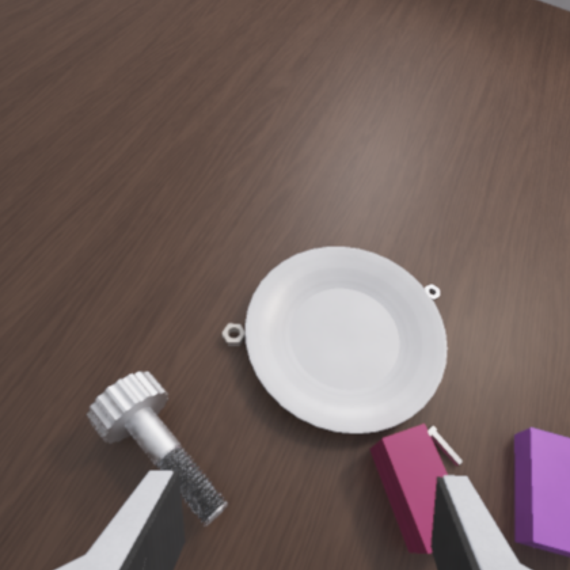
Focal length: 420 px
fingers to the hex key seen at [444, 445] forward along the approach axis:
7.9 inches
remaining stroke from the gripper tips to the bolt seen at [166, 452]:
5.8 inches
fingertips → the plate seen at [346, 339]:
10.2 inches
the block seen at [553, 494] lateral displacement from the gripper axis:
6.6 inches right
